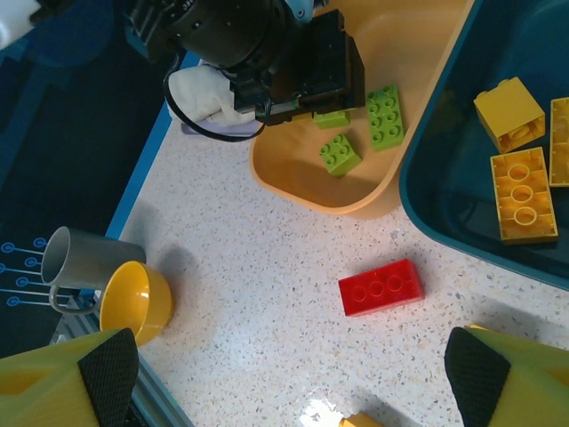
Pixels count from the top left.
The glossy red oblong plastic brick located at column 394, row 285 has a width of 3.2 cm.
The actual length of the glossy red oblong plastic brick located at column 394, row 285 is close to 6.6 cm.
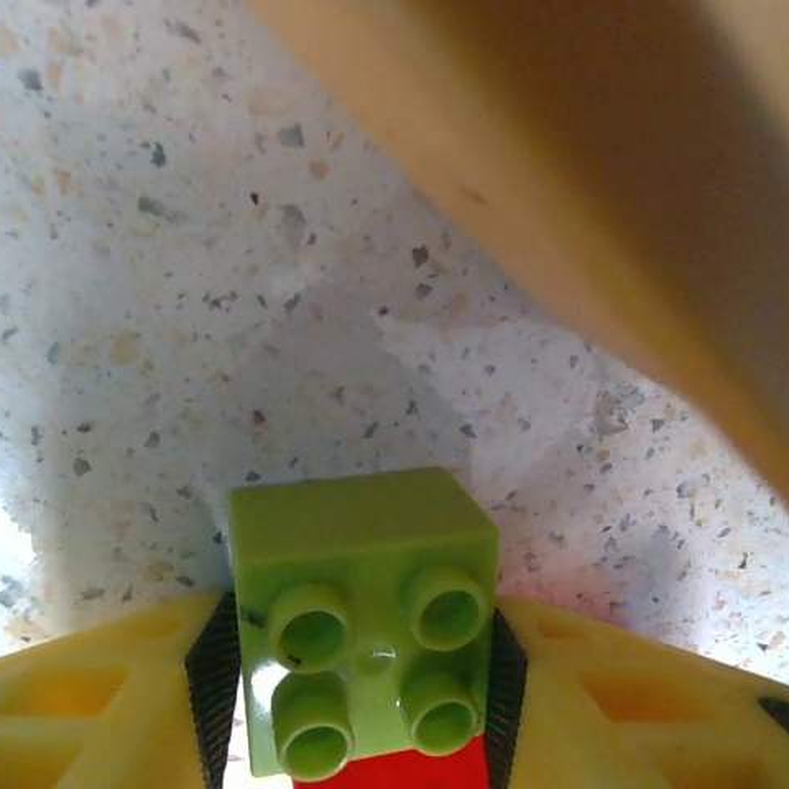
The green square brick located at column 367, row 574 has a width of 2.9 cm.
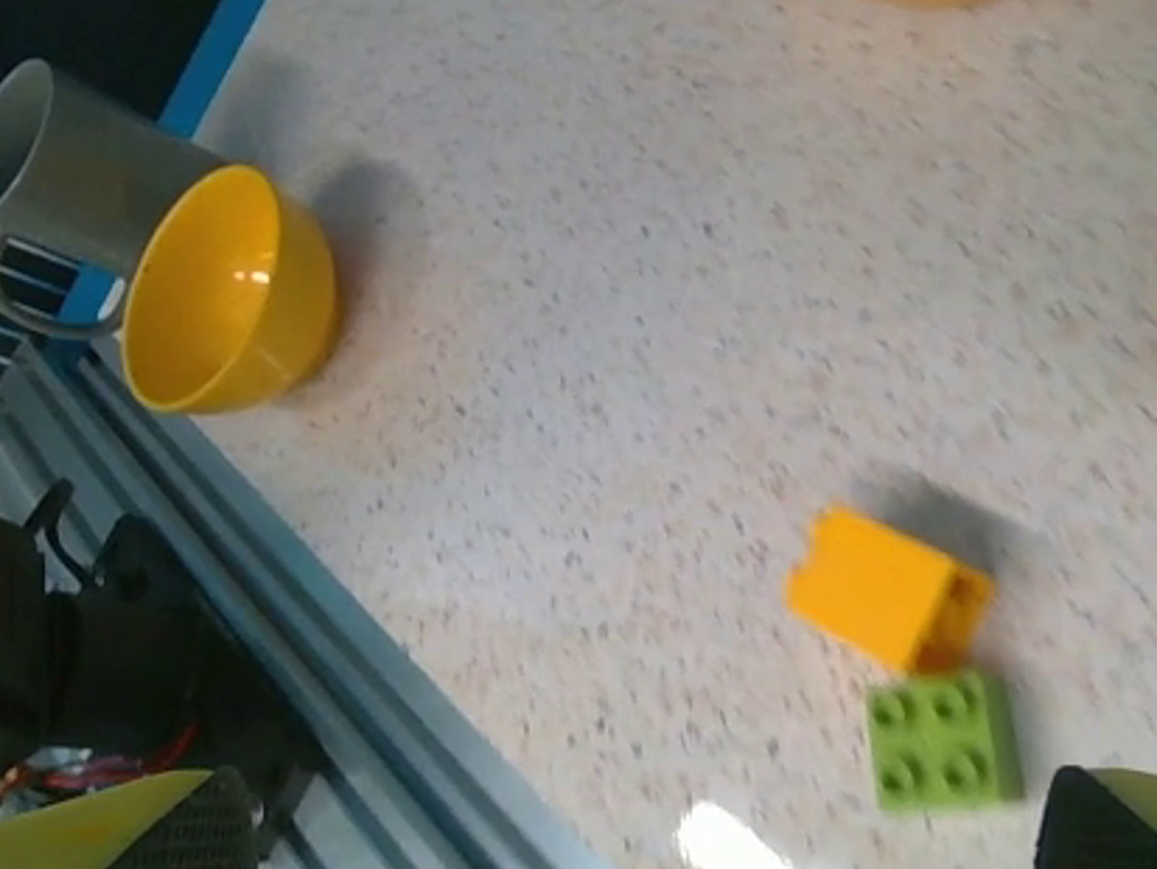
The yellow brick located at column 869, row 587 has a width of 3.0 cm.
